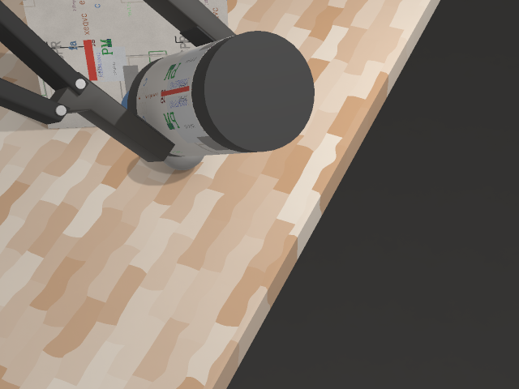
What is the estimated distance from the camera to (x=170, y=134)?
1.701 feet

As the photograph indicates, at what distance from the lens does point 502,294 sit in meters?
2.02

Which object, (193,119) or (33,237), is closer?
(193,119)

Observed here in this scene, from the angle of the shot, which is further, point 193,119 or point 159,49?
point 159,49

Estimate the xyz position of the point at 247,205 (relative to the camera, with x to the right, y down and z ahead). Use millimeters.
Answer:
(-9, 9, 877)

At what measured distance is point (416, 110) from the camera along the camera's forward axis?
7.817 ft

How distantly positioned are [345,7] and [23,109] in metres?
0.61

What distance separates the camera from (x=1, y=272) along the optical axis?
83.2 cm

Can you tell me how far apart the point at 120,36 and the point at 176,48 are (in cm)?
4.5

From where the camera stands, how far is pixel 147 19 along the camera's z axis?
0.87 m

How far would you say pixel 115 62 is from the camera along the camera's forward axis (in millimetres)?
899

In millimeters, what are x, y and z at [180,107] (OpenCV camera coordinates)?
(-35, -38, 491)

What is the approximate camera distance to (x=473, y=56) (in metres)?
2.51

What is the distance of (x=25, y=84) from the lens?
0.99 metres

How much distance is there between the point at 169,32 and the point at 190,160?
0.331 feet

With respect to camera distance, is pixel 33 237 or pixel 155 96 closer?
pixel 155 96

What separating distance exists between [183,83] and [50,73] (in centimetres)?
6.5
